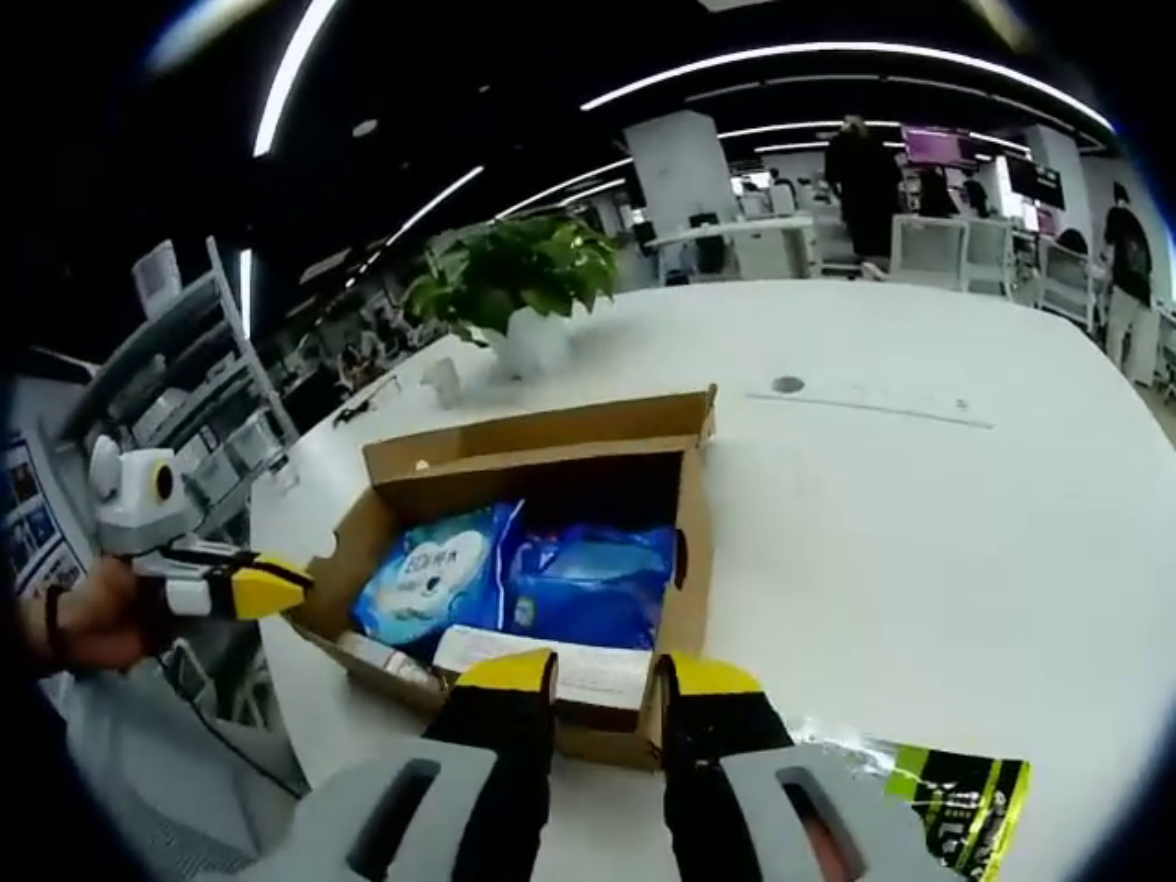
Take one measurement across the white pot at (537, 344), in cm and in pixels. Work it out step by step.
True size ≈ 13.9 cm
Opposite edges: (498, 360), (565, 325)
Apparent size = sqrt((565 - 498)^2 + (360 - 325)^2) = 76 px
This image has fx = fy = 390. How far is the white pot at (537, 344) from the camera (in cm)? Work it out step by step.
Distance = focal length * true size / apparent size = 390 * 13.9 / 76 = 71.3 cm
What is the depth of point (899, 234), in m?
1.114
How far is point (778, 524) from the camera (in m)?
0.261
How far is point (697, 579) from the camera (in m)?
0.191
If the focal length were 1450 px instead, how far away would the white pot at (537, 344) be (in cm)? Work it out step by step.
Distance = focal length * true size / apparent size = 1450 * 13.9 / 76 = 265.2 cm
